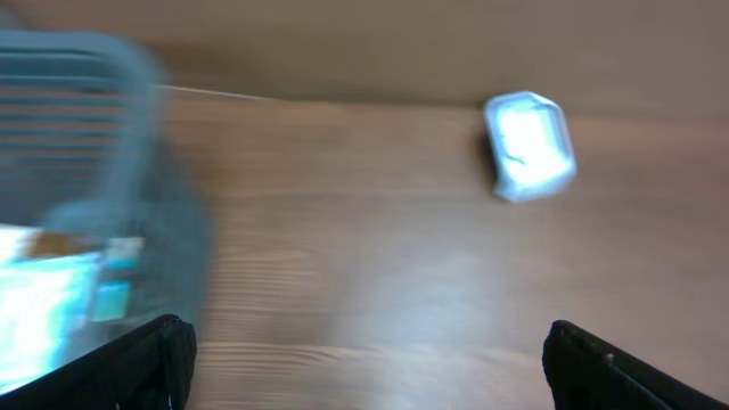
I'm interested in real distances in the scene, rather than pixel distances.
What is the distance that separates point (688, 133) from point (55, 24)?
98.5 cm

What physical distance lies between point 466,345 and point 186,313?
1.112 ft

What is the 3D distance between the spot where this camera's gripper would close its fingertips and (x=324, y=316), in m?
0.400

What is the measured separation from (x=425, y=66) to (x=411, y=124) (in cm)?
9.2

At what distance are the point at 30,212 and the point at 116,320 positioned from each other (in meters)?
0.303

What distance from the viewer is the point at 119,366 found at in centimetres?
7.0

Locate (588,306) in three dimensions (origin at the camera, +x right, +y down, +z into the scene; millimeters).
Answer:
(298, 135, 491)

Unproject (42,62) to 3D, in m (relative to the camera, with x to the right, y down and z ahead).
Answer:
(-0.252, -0.112, 0.285)

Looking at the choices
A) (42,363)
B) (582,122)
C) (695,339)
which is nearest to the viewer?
(42,363)

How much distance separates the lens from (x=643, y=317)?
0.488 meters

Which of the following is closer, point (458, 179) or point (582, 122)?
point (458, 179)

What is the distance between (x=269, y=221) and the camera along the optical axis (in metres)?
0.525

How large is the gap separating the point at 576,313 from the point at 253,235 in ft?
1.476

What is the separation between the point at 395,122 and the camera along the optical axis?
59.8cm

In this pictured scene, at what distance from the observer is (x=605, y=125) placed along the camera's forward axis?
1.996ft

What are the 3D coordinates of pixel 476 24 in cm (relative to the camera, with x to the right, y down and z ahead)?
(14.2, -23.3, 47.1)

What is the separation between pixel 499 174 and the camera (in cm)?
53.2

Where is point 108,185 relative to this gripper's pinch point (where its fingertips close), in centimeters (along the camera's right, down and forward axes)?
(-17.7, -4.8, 15.9)

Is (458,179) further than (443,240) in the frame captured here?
Yes

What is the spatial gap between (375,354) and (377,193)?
0.222 meters

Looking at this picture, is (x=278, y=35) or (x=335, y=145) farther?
(x=335, y=145)

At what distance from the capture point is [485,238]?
0.525 metres

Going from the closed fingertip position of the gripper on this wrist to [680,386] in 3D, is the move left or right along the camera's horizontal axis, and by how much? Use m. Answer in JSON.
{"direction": "right", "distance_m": 0.054}

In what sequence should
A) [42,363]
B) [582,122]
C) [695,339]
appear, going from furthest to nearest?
[582,122] → [695,339] → [42,363]

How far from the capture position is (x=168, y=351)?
3.41 inches

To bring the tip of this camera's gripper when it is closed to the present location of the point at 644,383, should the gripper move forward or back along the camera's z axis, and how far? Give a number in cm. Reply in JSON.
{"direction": "back", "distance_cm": 3.2}

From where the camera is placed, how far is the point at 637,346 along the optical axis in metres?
0.473
